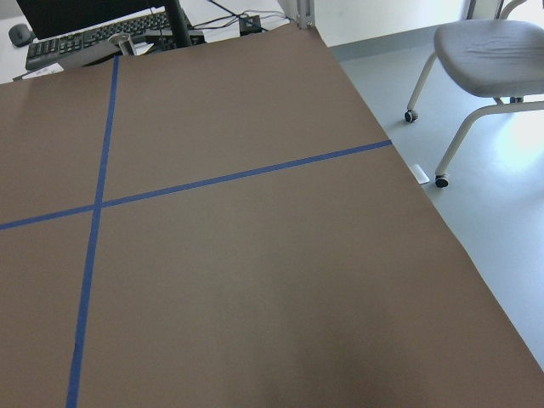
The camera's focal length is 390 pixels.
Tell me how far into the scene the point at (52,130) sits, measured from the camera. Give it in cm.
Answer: 66.8 centimetres
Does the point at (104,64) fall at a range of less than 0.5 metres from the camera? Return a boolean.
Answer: false
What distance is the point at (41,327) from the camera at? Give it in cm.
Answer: 41.0 centimetres
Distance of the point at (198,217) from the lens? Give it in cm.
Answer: 49.6 centimetres
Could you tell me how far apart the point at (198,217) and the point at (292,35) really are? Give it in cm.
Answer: 51.8 centimetres
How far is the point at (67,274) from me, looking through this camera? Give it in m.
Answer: 0.454 metres
